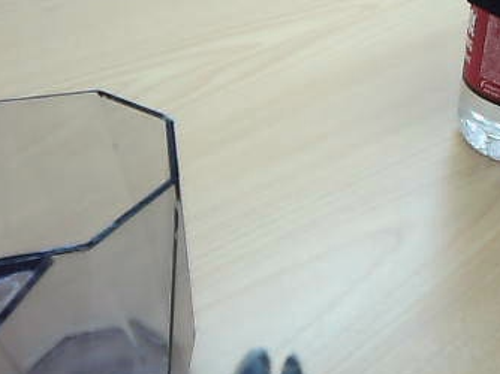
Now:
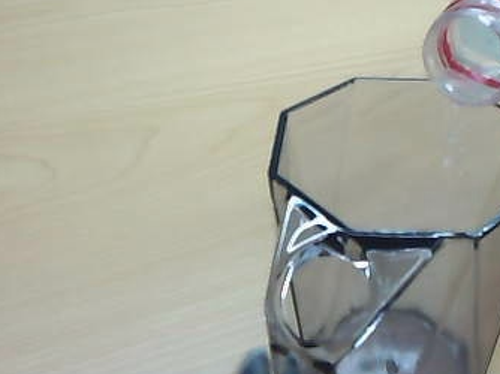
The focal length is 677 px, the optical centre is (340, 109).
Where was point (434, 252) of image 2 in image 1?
[42, 272]
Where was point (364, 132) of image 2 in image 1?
[17, 158]
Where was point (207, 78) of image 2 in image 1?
out of view
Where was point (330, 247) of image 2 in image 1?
out of view
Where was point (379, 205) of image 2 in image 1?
[57, 229]
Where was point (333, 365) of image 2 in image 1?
out of view
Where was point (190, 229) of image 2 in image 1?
out of view
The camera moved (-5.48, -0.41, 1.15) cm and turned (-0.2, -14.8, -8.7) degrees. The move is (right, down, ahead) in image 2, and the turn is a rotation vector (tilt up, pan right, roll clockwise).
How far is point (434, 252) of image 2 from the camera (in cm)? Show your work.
In image 1: (42, 272)
Lens distortion: small
Corrected for the turn = (42, 272) rotated by (0.2, 14.8, 8.7) degrees = (214, 226)
Parallax in x = 214 - 434 = -220 px
Pixels from centre = 214 - 340 = -126 px
Depth = (focal length * move right - pixels from centre * move ahead) / parallax = (677 * (-5.48) - (-126) * 1.15) / (-220) = (-3709.96 - (-144.9)) / (-220) = -3565.06 / (-220) = 16.2 cm
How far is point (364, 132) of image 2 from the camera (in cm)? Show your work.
In image 1: (17, 158)
Lens distortion: small
Corrected for the turn = (17, 158) rotated by (0.2, 14.8, 8.7) degrees = (208, 119)
Parallax in x = 208 - 364 = -156 px
Pixels from centre = 208 - 340 = -132 px
Depth = (focal length * move right - pixels from centre * move ahead) / parallax = (677 * (-5.48) - (-132) * 1.15) / (-156) = (-3709.96 - (-151.8)) / (-156) = -3558.16 / (-156) = 22.8 cm
